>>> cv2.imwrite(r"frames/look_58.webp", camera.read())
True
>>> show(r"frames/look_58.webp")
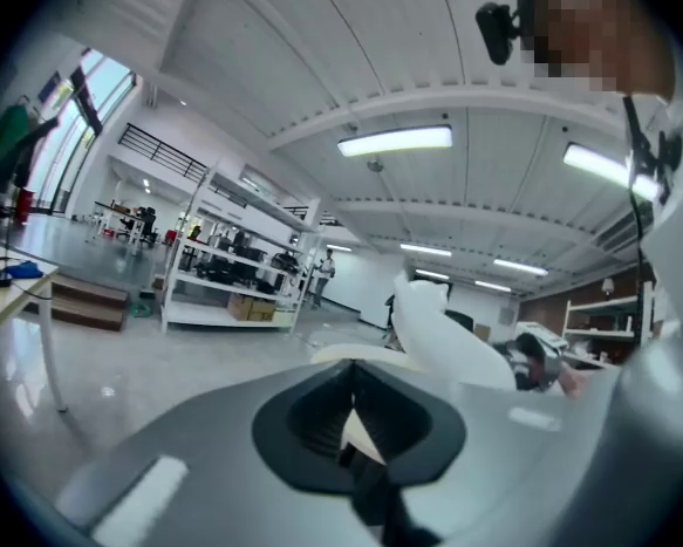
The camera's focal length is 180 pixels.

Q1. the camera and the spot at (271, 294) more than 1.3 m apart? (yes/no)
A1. yes

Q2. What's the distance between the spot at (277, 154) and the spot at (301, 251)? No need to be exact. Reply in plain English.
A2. I get 1.7 m.

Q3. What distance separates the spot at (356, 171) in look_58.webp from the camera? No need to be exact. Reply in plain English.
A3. It's about 2.6 m away.

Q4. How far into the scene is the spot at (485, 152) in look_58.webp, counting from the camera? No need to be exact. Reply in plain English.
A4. About 1.3 m.

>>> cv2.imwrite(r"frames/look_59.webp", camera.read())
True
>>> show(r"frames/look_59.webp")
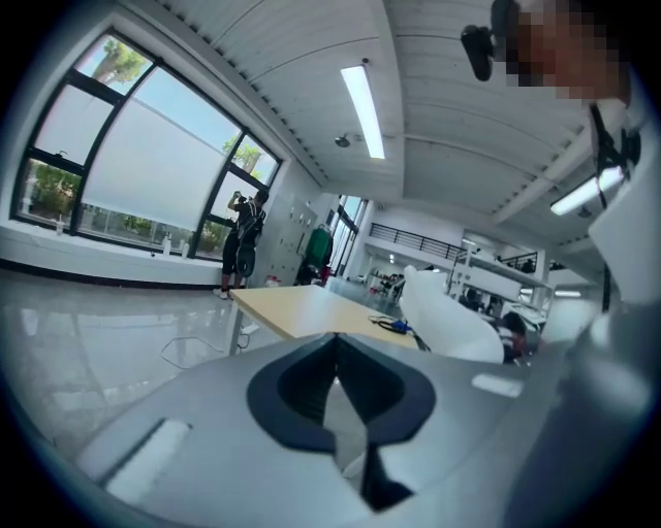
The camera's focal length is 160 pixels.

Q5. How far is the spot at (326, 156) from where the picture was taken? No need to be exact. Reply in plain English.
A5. Estimated at 2.7 m.

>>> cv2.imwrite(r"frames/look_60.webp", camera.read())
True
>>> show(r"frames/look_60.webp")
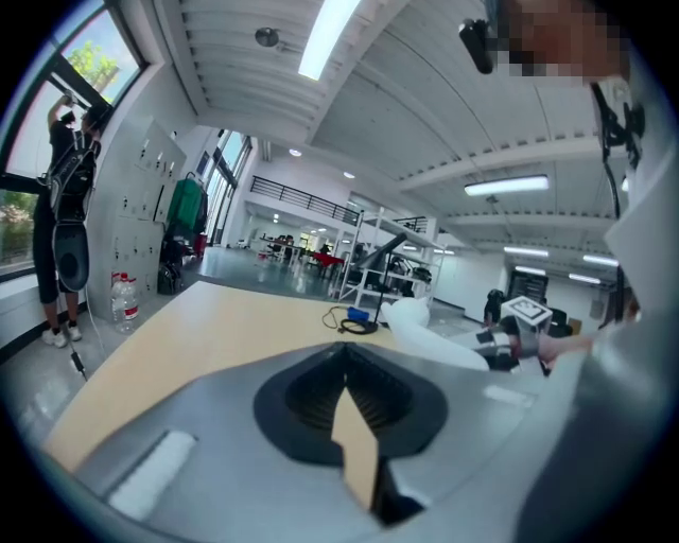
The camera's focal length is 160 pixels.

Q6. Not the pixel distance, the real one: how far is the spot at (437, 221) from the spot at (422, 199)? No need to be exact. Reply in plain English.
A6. Estimated: 0.7 m.

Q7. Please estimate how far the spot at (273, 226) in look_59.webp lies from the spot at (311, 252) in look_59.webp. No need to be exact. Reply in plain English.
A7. It comes to 1.5 m.

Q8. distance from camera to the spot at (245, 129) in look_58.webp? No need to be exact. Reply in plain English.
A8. Roughly 1.9 m from the viewpoint.

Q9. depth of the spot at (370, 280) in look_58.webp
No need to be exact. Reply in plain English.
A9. Close to 5.7 m.

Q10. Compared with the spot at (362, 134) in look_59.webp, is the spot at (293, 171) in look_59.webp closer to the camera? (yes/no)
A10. no

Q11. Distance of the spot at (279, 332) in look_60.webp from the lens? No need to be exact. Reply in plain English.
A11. About 0.6 m from the camera.

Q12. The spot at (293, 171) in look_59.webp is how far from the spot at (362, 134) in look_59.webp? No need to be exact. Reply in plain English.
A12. Looks like 1.5 m.

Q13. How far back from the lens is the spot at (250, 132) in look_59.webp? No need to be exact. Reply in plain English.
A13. Depth: 1.9 m.

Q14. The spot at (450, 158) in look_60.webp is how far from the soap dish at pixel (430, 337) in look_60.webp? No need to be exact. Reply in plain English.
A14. roughly 2.8 m

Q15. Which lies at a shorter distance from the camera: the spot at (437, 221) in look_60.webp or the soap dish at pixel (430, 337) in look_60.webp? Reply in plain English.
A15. That's the soap dish at pixel (430, 337) in look_60.webp.

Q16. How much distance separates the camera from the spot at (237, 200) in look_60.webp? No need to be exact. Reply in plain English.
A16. 4.8 m or so.

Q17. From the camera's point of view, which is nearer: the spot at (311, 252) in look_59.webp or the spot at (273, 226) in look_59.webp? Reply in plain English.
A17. The closer one is the spot at (273, 226) in look_59.webp.

